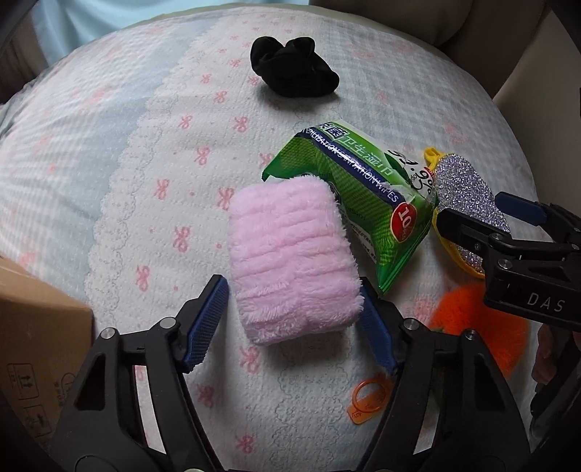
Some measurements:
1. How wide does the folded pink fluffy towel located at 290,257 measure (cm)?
Around 4.6 cm across.
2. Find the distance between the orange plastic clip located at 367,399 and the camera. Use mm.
96 mm.
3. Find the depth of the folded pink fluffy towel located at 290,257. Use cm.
Somewhere near 7.9 cm.
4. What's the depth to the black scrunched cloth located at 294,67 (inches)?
Close to 5.8 in.
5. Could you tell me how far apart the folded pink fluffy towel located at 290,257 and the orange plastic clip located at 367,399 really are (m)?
Around 0.104 m, point to point.
